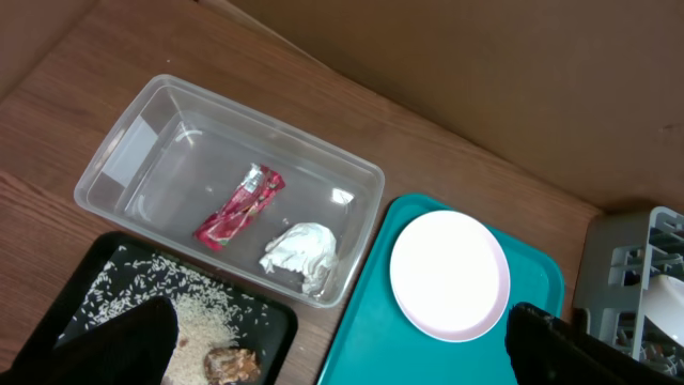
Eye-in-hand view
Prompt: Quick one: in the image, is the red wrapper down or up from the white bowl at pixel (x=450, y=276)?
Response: Up.

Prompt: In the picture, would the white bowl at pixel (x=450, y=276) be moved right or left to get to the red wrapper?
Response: Left.

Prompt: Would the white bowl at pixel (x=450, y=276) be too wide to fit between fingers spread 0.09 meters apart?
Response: Yes.

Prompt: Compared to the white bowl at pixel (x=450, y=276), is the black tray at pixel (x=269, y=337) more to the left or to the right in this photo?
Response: Left.

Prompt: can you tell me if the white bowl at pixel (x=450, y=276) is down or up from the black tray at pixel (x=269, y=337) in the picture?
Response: Up.

